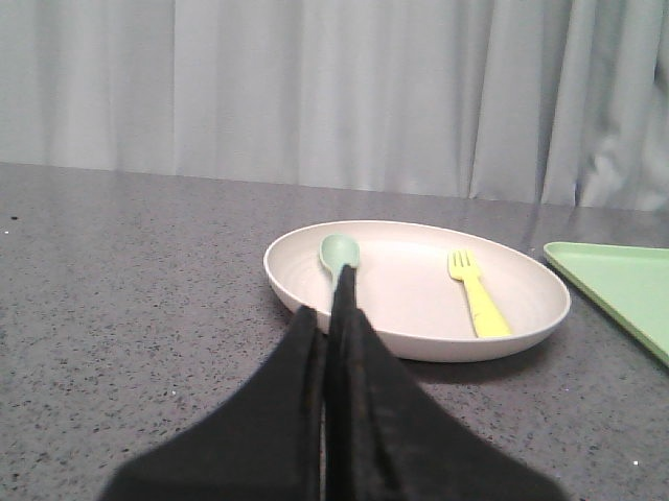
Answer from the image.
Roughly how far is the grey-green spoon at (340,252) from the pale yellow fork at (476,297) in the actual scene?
11.9 cm
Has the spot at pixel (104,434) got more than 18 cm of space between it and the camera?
yes
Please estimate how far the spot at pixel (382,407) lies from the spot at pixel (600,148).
80.3 cm
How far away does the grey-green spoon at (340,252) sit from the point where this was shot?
44.1 cm
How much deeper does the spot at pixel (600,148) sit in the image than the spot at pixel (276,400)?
68.8 cm
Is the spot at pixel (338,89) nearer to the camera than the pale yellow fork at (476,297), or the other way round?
the pale yellow fork at (476,297)
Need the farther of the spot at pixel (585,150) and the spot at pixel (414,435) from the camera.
the spot at pixel (585,150)
